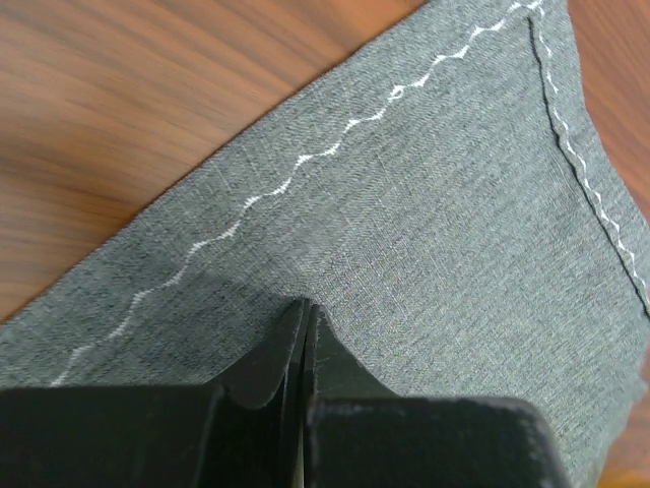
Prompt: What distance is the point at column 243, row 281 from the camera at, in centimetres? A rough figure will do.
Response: 13 cm

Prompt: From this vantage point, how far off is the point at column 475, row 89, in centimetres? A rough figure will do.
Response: 17 cm

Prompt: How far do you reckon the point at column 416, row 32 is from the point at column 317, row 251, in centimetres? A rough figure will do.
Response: 9 cm

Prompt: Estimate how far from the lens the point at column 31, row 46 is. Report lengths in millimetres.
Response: 96 mm

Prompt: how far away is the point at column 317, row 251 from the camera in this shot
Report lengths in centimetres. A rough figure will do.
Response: 15 cm

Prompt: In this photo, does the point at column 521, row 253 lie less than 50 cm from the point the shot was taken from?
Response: yes

